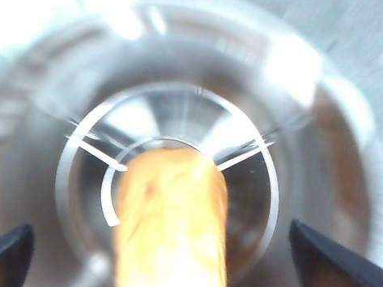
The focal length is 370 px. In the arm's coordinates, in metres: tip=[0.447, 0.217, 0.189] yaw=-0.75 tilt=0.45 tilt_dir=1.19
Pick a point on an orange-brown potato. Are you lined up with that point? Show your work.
Orange-brown potato: pixel (171, 246)
Where the gripper would land: (169, 228)
Error right in the picture: about 0.000 m
Error up in the picture: about -0.006 m
Picture right, in the arm's axes = (cos(yaw), sin(yaw)) = (cos(-0.75), sin(-0.75)) = (0.732, -0.682)
Picture up, in the arm's axes = (-sin(yaw), cos(yaw)) = (0.682, 0.732)
Move = error right * picture right + error up * picture up = 0.000 * (0.732, -0.682) + (-0.006) * (0.682, 0.732) = (-0.004, -0.004) m
Goal = tip + move = (0.447, 0.217) + (-0.004, -0.004) = (0.443, 0.213) m
Distance to move = sqrt((-0.004)^2 + (-0.004)^2) = 0.006 m
Lined up (within 0.02 m)? 0.006 < 0.02, so yes
